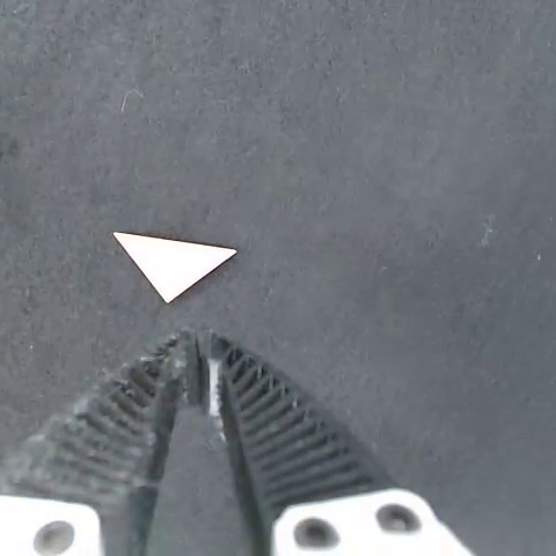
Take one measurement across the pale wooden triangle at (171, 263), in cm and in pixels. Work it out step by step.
Physical span ≈ 2.6 cm
Edge pixels: (166, 301), (175, 240)
Span in the image = √((175 - 166)² + (301 - 240)²) = 62 px
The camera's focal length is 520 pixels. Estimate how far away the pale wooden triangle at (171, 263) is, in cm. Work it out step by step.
Distance = focal length × physical span / span in the image = 520 × 2.6 / 62 = 21.8 cm
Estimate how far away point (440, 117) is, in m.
0.229
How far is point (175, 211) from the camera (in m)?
0.219
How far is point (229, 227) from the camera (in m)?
0.224
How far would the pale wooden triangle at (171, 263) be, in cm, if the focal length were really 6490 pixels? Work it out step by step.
Distance = focal length × physical span / span in the image = 6490 × 2.6 / 62 = 272.2 cm
